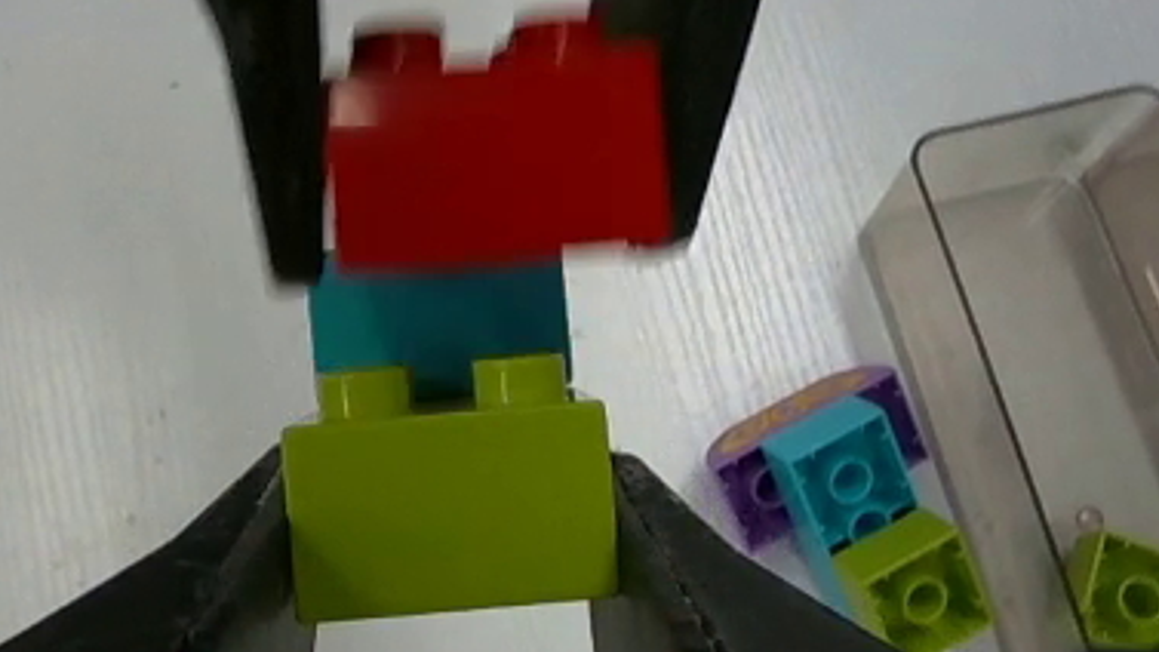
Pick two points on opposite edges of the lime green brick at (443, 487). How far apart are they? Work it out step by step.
True span ≈ 3.1 cm
Endpoints: (286, 501), (611, 473)
Span in the image = √((611 − 286)² + (501 − 473)²) = 326 px
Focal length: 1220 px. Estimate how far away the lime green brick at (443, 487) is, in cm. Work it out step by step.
Distance = focal length × true span ÷ span in the image = 1220 × 3.1 ÷ 326 = 11.6 cm
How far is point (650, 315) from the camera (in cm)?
39.8
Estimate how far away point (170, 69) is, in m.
0.439
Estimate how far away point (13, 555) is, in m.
0.388
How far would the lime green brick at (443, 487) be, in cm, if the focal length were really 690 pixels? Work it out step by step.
Distance = focal length × true span ÷ span in the image = 690 × 3.1 ÷ 326 = 6.6 cm
